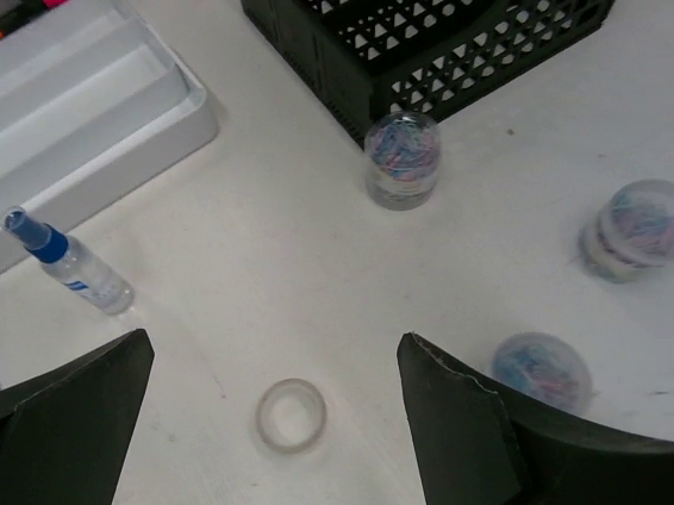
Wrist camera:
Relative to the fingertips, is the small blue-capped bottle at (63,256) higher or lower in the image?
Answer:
Higher.
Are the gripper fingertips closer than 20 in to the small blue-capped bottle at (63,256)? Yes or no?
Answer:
Yes.
